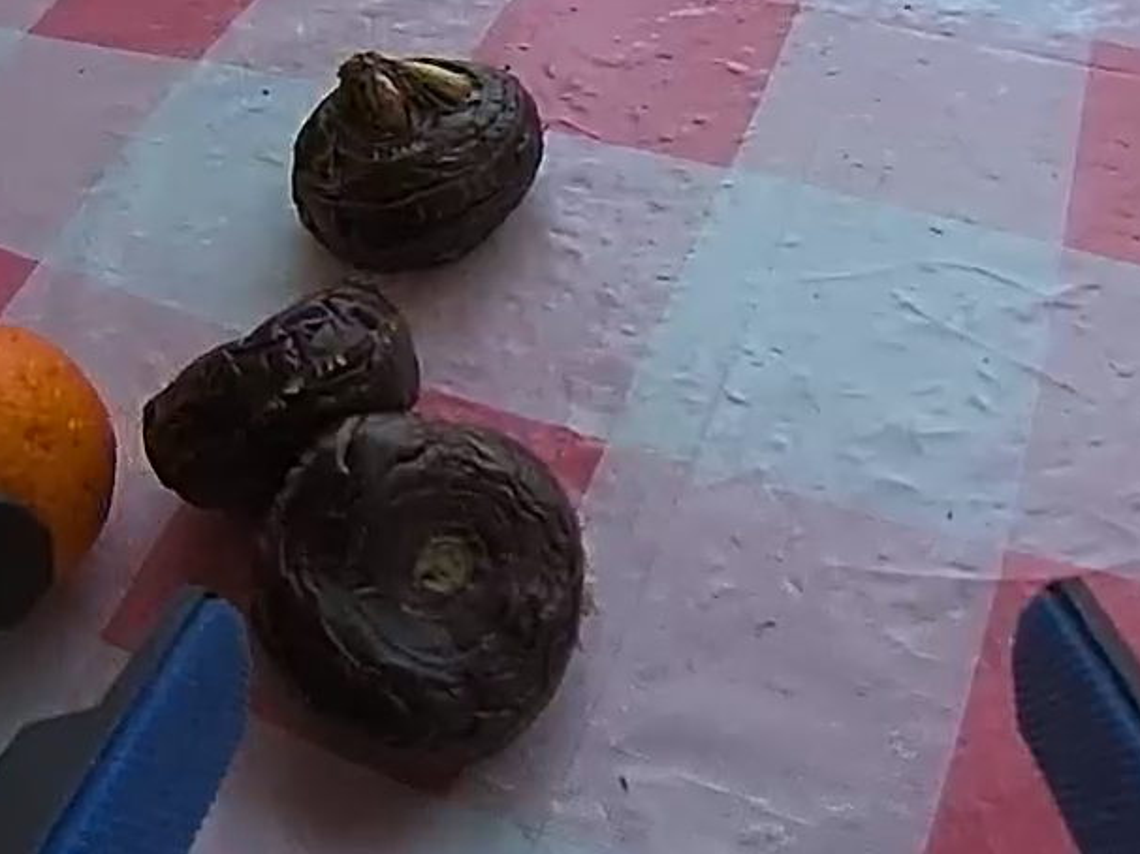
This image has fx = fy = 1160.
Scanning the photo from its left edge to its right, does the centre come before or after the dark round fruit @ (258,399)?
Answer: after
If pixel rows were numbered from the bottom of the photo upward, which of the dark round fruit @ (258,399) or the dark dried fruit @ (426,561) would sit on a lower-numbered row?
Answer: the dark dried fruit
